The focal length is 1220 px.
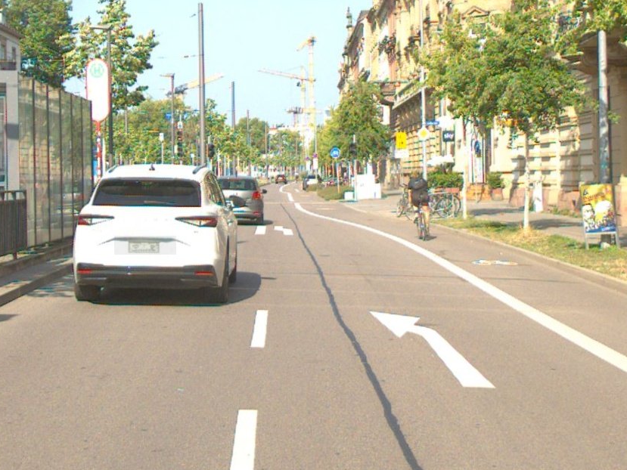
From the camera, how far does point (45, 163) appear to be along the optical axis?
20468mm

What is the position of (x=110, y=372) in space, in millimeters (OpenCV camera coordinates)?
(-1582, 1021, 9472)

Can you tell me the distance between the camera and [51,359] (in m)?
10.0

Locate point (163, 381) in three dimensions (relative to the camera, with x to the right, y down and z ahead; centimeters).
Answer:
(-110, 102, 900)

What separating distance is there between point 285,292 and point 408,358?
223 inches

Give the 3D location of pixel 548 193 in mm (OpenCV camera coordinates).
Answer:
(7896, -1363, 41761)

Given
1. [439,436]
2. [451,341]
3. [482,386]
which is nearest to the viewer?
[439,436]

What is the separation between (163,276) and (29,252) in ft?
21.7

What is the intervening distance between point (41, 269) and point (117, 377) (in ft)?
29.3

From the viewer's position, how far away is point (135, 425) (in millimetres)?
7481

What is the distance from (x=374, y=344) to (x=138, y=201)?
3387mm

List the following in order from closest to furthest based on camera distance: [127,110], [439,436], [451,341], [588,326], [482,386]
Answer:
[439,436]
[482,386]
[451,341]
[588,326]
[127,110]

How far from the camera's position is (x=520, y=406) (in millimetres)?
8339

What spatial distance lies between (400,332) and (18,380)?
4.40 meters

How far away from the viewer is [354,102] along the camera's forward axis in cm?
7834

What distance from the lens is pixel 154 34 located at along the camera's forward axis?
102ft

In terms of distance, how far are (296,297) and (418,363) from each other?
17.5 ft

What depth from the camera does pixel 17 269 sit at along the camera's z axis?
55.2 ft

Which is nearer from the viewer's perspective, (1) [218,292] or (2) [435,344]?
(2) [435,344]

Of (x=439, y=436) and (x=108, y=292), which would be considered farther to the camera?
(x=108, y=292)

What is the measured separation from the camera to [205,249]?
43.7ft

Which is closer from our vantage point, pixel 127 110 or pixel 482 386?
pixel 482 386

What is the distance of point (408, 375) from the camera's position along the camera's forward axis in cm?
942
